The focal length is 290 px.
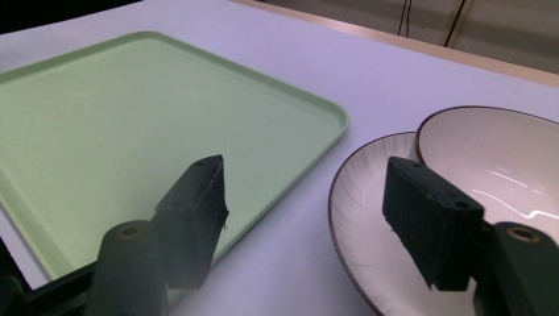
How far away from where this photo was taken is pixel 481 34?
4.183 ft

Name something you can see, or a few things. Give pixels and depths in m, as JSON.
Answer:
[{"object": "plate", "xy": [369, 217], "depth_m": 0.207}]

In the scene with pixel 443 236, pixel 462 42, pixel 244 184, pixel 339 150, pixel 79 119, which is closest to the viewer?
pixel 443 236

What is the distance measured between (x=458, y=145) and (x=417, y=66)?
0.241 metres

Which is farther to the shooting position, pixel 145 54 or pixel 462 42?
pixel 462 42

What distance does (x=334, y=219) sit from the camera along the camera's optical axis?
180 millimetres

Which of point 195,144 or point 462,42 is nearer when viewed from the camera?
point 195,144

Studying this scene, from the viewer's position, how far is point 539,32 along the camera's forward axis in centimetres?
116.3

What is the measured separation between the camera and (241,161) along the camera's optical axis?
25.2 centimetres

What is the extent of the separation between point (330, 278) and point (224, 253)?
0.225 ft

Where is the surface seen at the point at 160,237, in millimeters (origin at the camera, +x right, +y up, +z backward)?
(-29, -20, -70)

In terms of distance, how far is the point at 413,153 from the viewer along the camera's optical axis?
170 millimetres

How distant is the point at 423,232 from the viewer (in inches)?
3.04

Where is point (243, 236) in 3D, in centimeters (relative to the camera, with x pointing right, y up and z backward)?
(-2.5, -5.5, -20.1)

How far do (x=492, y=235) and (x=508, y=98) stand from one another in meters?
0.356

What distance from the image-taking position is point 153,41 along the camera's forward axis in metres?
0.445

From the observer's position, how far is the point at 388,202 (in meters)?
0.096
